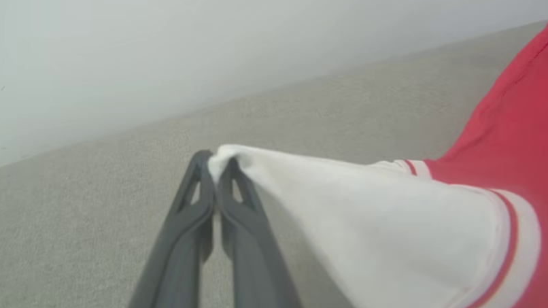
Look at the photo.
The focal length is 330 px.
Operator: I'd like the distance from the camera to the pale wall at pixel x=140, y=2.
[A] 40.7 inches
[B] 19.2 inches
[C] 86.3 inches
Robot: [B] 19.2 inches
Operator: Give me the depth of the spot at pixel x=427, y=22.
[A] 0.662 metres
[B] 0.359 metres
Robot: [A] 0.662 metres
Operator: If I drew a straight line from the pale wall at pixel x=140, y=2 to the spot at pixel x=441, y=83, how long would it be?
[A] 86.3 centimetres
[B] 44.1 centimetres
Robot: [B] 44.1 centimetres
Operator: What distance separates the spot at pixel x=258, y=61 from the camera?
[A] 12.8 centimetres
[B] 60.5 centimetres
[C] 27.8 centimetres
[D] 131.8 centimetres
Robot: [B] 60.5 centimetres
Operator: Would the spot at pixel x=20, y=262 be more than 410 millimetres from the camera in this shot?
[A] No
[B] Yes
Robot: [A] No
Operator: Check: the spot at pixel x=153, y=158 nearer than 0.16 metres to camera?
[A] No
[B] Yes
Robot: [A] No
